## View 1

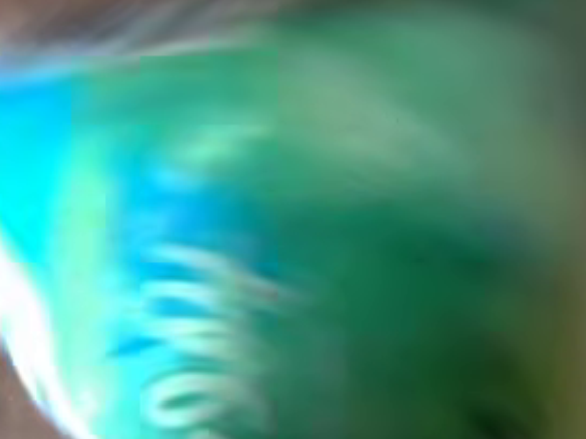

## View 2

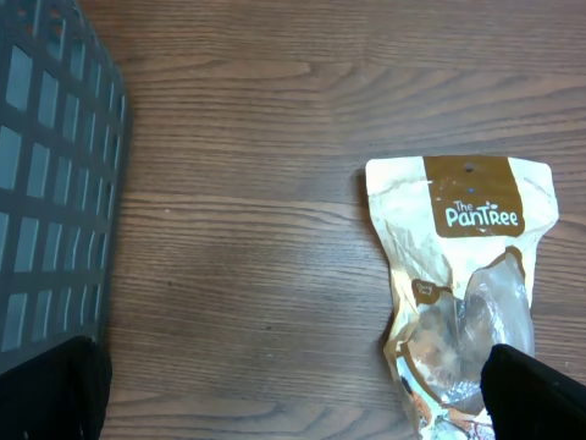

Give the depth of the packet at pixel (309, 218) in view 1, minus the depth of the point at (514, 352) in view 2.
-2.3 cm

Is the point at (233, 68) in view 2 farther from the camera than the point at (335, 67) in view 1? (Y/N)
Y

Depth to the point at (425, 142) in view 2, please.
33.9 cm

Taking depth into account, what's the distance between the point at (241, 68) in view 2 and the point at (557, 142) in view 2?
28.0 cm

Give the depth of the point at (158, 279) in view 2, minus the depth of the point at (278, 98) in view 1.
26.9 cm

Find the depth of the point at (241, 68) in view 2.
35.0 cm

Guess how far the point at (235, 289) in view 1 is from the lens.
6.8 cm

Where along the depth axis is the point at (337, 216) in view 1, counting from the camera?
6.2 cm

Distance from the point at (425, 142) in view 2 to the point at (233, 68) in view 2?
17.9 cm

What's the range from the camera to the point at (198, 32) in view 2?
35.5 cm

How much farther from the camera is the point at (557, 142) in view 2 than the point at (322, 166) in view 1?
27.6 cm

